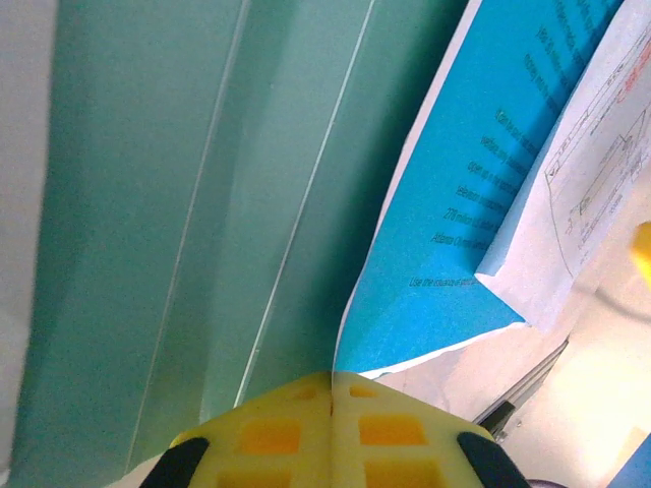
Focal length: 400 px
In camera coordinates, pixel (271,393) has a depth of 3.1 in.
In camera coordinates, pixel (480,458) has a depth of 2.3 in.
In camera coordinates, pixel (429,305) has a depth of 4.9 in.
In camera coordinates, pixel (581,205) has a depth of 7.7 in.
In camera coordinates, pixel (208,224) has a depth of 2.3 in.
In camera coordinates, pixel (264,202) has a depth of 2.5 in.
Pixel (298,357) lies at roughly 3.6 in from the camera.
